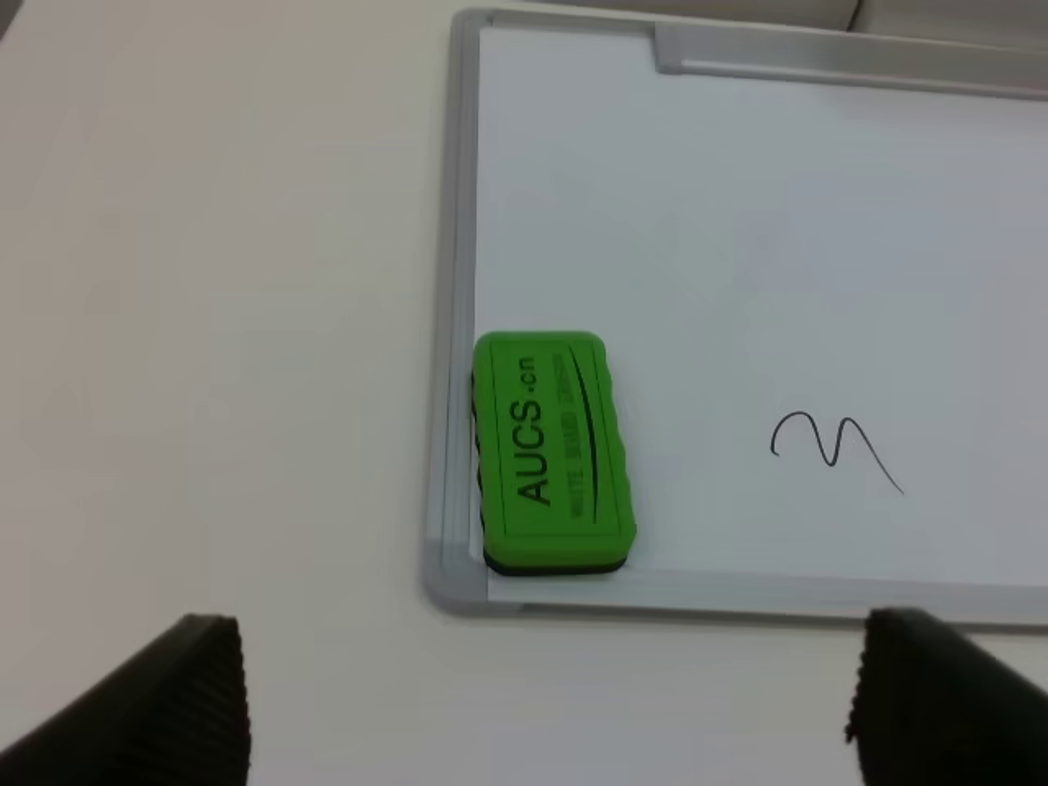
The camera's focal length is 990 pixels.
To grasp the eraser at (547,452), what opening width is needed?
~59 millimeters
